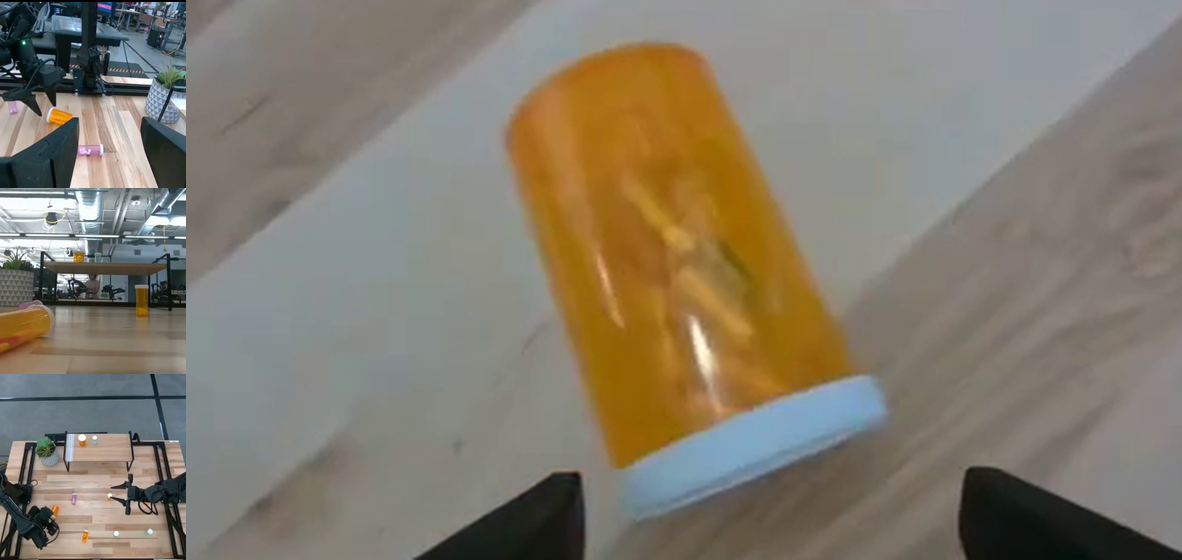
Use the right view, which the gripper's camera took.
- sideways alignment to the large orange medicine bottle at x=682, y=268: Left 13 millimetres.
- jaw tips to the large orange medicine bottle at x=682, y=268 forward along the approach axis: 13 millimetres.
